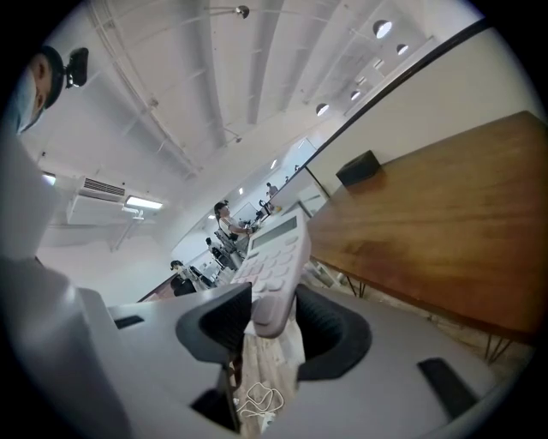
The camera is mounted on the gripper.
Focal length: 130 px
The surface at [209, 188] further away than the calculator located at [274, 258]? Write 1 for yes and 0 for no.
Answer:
1
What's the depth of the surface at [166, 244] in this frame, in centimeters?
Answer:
About 362.3 cm from the camera.
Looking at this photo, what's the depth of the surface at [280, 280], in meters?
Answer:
Approximately 0.105 m.
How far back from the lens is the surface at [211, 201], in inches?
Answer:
It's about 154.1 in away.
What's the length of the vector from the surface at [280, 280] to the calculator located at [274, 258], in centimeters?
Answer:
Somewhere around 2.8 cm.
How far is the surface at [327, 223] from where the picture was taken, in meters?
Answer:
0.511 m from the camera.
